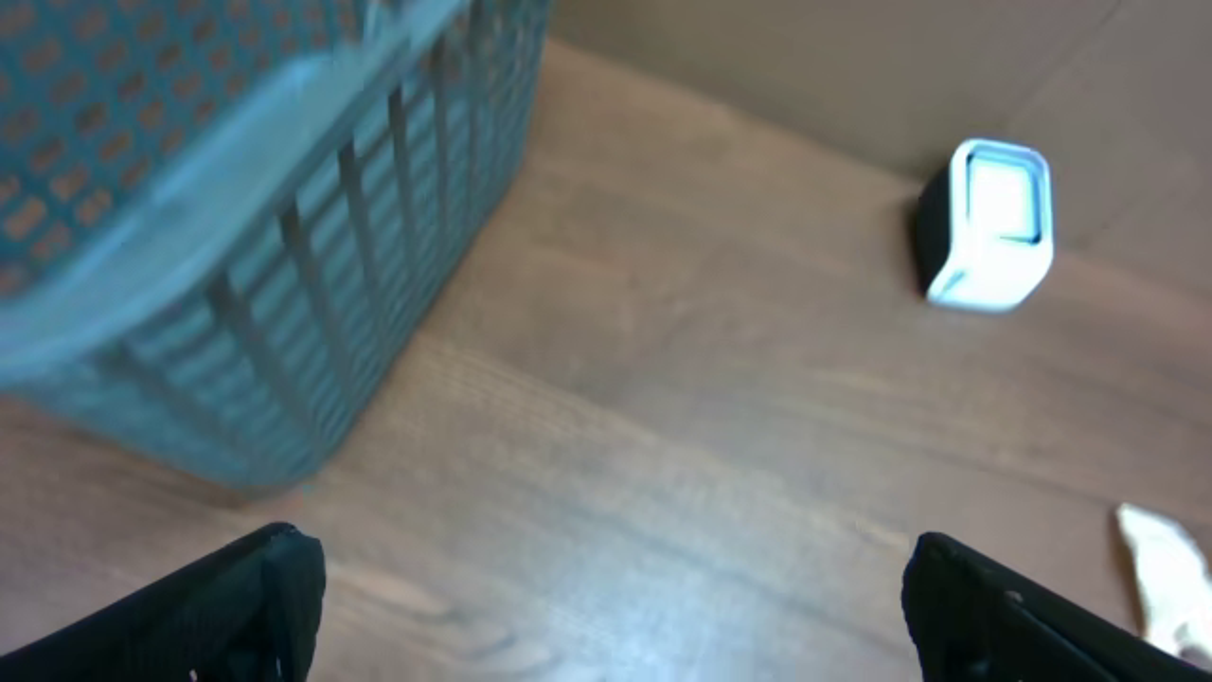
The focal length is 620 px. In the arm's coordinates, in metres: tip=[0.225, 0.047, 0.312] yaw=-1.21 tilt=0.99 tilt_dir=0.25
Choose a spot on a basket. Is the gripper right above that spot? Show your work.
Basket: pixel (209, 332)
Going straight down, the gripper lands at: (512, 661)
Offset right in the image ≈ -0.119 m
Offset up in the image ≈ 0.086 m
Image right, in the arm's axes = (cos(yaw), sin(yaw)) = (cos(-1.21), sin(-1.21)) = (0.353, -0.936)
Image up, in the arm's axes = (-sin(yaw), cos(yaw)) = (0.936, 0.353)
Move = offset right × image right + offset up × image up = -0.119 × (0.353, -0.936) + 0.086 × (0.936, 0.353) = (0.038, 0.142) m
Goal = tip + move = (0.225, 0.047) + (0.038, 0.142) = (0.263, 0.189) m
Length of the move = √(0.038² + 0.142²) = 0.147 m
Lined up (within 0.02 m)? 0.147 ≥ 0.02, so no
